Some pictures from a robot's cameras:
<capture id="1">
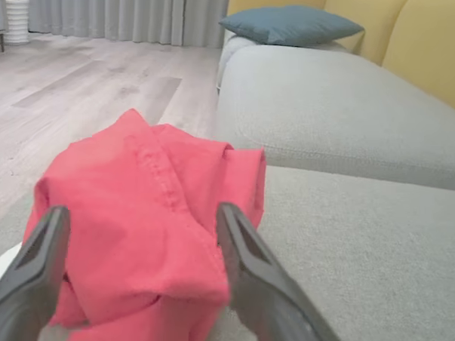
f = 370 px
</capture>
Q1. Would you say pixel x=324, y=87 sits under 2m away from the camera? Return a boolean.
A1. True

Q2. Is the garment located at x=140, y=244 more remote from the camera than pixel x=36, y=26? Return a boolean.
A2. False

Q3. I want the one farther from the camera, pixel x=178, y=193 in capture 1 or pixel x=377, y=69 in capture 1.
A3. Pixel x=377, y=69 in capture 1.

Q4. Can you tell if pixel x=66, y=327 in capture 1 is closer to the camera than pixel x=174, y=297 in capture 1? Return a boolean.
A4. False

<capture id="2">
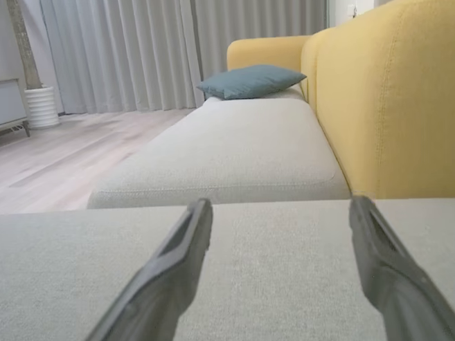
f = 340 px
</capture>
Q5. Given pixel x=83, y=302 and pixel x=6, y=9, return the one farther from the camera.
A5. Pixel x=6, y=9.

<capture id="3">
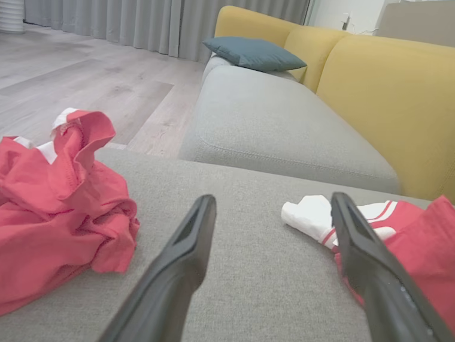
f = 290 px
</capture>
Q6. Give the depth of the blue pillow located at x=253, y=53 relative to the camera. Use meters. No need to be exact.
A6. 1.63m.

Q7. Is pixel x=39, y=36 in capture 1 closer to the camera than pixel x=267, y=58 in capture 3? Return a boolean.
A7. False

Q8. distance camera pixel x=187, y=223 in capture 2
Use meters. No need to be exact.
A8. 0.10m.

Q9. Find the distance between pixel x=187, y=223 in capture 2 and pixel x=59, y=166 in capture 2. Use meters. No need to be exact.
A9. 2.30m.

